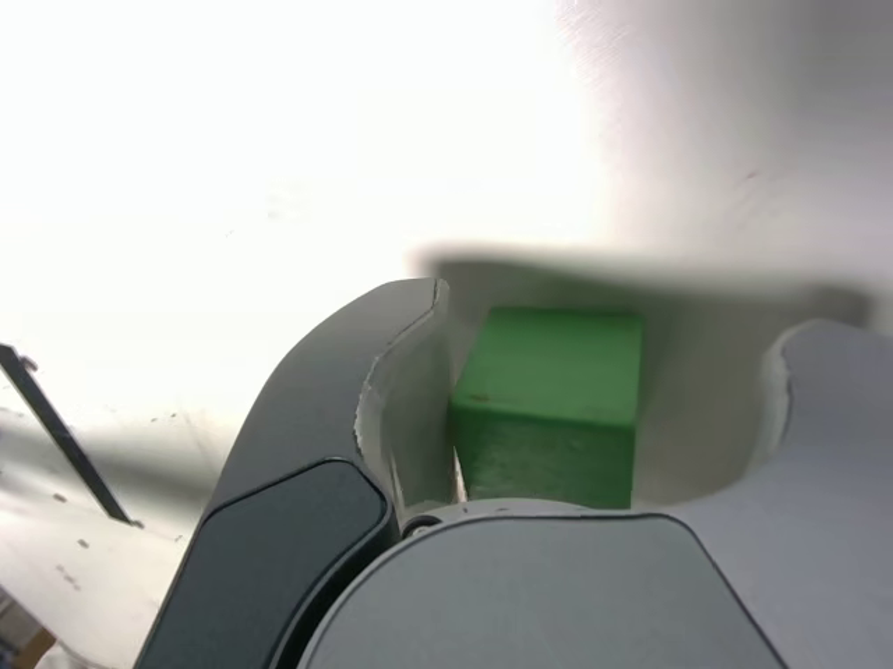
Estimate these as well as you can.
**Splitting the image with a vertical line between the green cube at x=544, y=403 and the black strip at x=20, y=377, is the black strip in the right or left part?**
left

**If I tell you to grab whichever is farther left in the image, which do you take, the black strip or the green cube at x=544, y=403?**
the black strip

